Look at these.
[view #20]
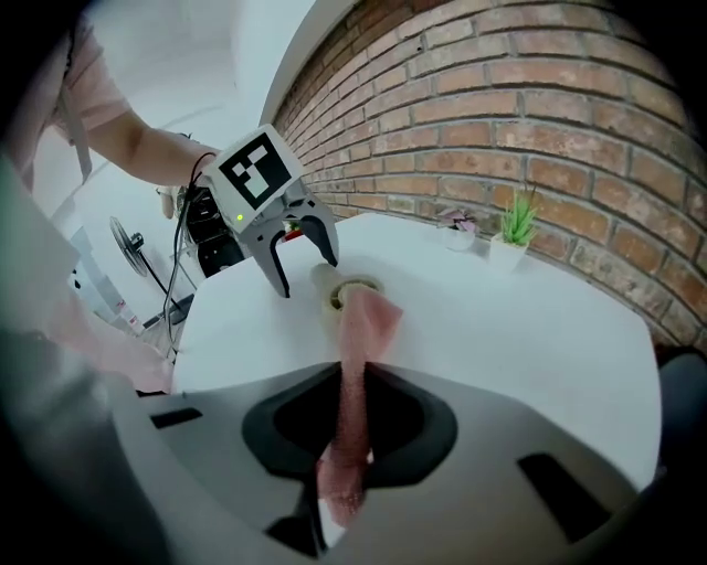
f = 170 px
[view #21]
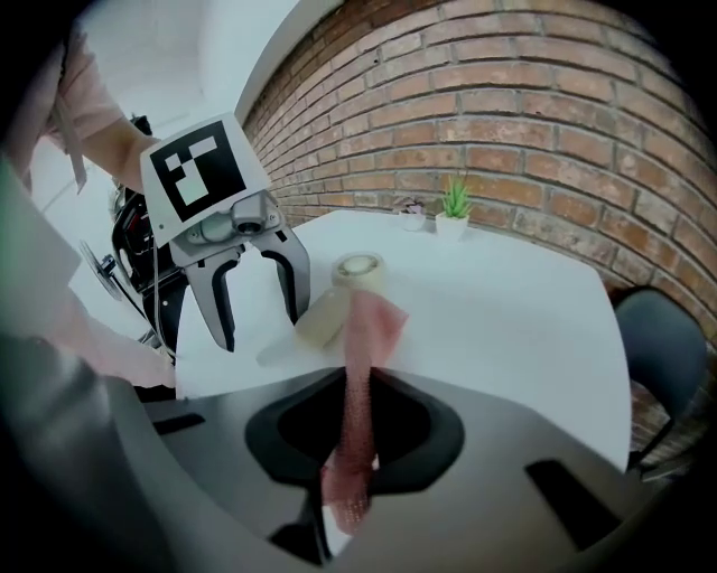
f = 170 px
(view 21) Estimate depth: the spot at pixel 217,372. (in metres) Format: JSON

{"answer_m": 0.152}

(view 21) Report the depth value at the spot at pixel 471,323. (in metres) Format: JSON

{"answer_m": 0.158}

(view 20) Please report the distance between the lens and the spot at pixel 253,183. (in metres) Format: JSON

{"answer_m": 0.120}

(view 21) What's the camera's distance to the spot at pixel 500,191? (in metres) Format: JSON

{"answer_m": 0.260}

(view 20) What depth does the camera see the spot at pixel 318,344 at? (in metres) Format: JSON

{"answer_m": 0.174}

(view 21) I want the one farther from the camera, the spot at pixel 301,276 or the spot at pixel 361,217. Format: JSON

{"answer": "spot at pixel 361,217"}

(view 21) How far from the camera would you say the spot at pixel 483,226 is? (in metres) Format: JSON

{"answer_m": 0.324}

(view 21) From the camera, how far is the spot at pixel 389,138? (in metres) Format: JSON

{"answer_m": 0.356}

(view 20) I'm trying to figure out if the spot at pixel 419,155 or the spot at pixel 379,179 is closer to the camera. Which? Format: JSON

{"answer": "spot at pixel 419,155"}

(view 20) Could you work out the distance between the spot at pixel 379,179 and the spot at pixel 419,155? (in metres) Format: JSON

{"answer_m": 0.165}

